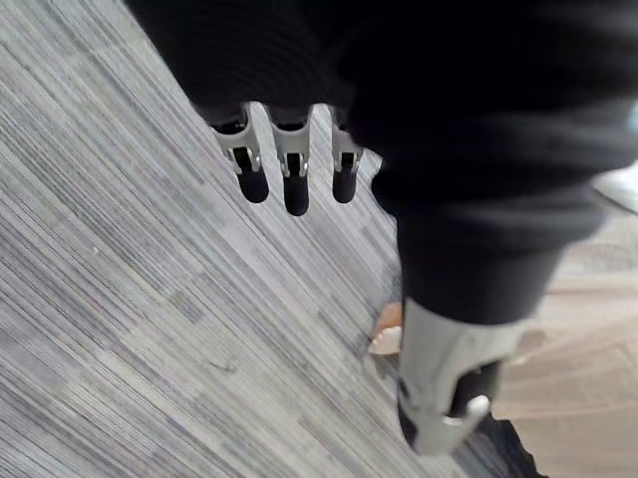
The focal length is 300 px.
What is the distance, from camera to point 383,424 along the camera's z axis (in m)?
0.922

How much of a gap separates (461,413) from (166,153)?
65.6 centimetres

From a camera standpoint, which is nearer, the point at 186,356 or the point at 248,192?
the point at 248,192

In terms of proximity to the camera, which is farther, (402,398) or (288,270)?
(288,270)

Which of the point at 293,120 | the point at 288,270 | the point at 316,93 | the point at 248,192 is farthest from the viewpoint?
the point at 288,270

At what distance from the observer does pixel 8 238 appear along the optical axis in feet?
1.374

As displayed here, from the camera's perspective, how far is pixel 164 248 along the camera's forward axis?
0.559 metres

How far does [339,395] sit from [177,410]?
41.8cm

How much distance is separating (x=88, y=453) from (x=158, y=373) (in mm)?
134

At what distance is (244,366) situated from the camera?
2.086 feet

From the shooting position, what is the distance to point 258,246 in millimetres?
703

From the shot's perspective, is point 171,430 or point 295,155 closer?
point 295,155

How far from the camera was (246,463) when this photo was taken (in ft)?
1.995

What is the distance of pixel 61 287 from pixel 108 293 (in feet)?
0.196

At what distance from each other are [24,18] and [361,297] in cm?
91.0

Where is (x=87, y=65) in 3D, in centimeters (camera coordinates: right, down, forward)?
(-40.9, -31.1, 51.1)

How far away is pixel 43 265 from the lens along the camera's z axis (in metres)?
0.442

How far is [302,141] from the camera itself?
0.492ft

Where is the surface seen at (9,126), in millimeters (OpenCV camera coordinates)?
(-464, -176, 432)

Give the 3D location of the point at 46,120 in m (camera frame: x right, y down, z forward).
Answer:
(-0.435, -0.196, 0.464)

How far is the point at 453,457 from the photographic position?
106.5 cm

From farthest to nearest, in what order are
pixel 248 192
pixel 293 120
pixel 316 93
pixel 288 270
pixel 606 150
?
pixel 288 270, pixel 248 192, pixel 293 120, pixel 316 93, pixel 606 150

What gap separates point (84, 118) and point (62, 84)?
0.057 metres
